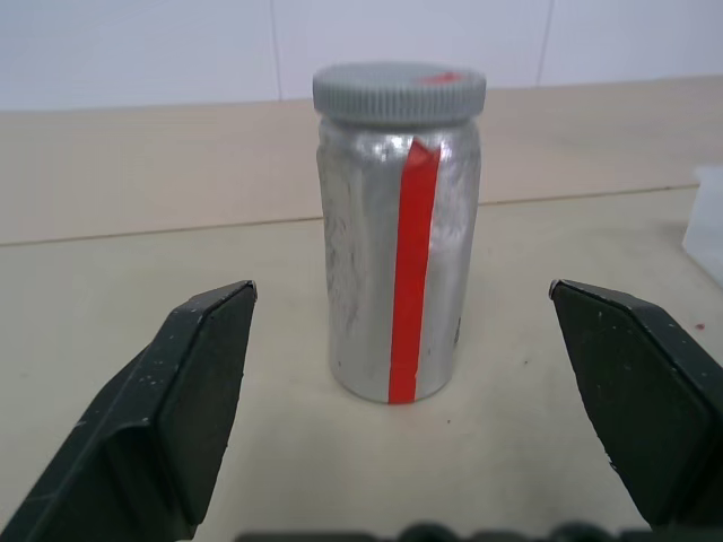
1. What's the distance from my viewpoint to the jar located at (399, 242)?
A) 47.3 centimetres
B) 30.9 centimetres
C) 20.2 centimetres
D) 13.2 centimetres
D
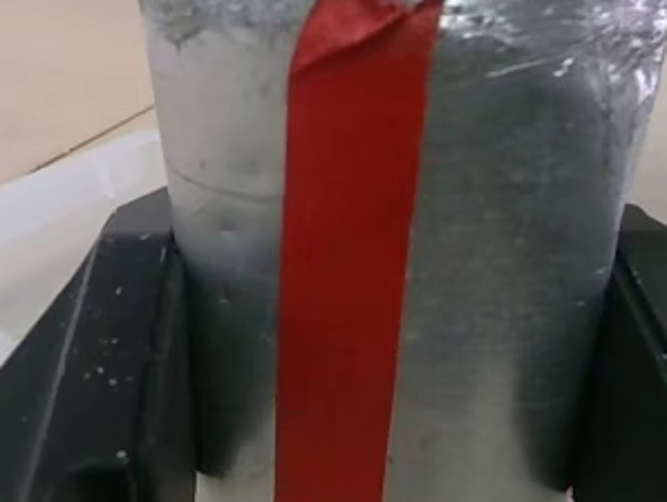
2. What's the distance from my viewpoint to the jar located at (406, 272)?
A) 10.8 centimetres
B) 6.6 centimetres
B
